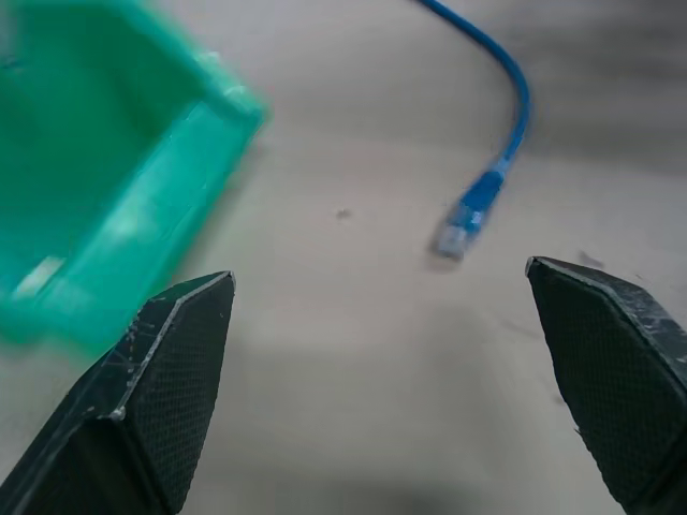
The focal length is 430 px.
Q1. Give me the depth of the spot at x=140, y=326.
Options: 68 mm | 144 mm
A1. 68 mm

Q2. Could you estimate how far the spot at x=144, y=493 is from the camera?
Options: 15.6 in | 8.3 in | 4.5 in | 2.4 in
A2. 2.4 in

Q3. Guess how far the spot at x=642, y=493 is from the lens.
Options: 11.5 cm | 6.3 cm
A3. 6.3 cm

